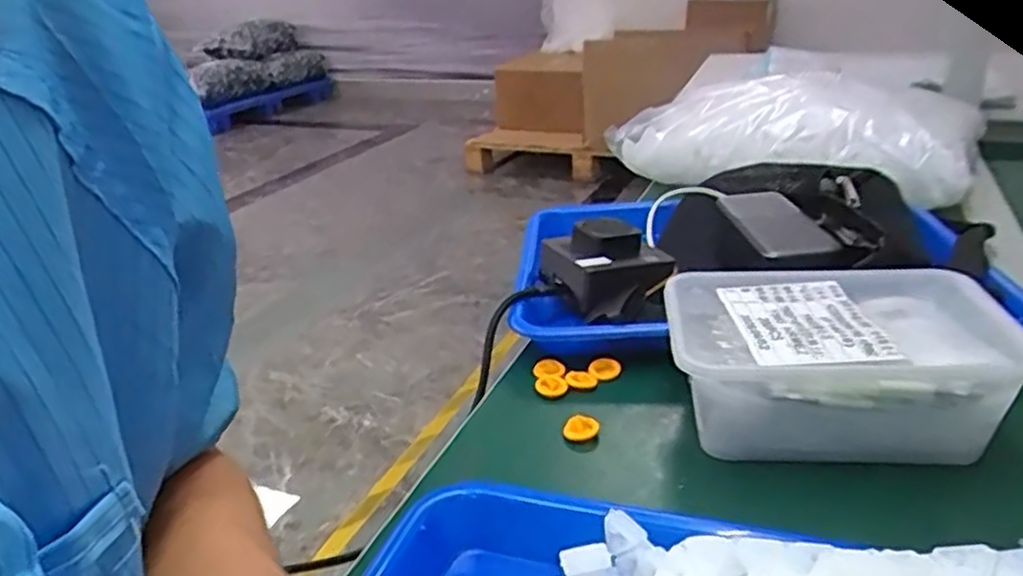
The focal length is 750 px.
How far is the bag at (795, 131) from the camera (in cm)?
76.6
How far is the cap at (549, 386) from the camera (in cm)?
46.6
